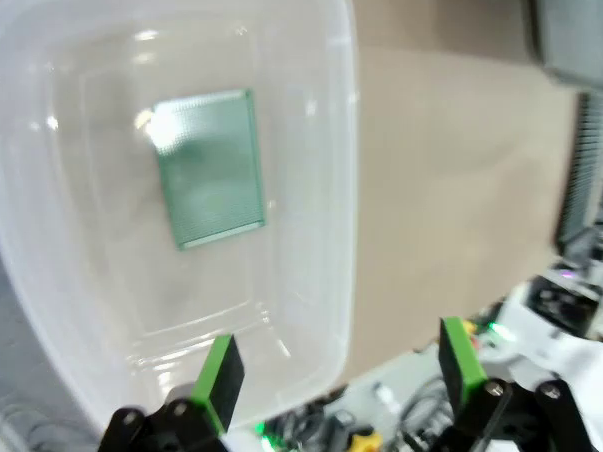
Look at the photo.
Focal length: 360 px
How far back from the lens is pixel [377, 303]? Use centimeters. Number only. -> 45.4
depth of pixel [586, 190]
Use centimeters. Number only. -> 64.3
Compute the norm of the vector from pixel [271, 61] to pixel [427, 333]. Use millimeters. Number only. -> 469
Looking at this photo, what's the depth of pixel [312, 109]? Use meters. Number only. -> 0.238
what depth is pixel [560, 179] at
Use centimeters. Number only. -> 59.8
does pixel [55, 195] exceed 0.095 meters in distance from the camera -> yes
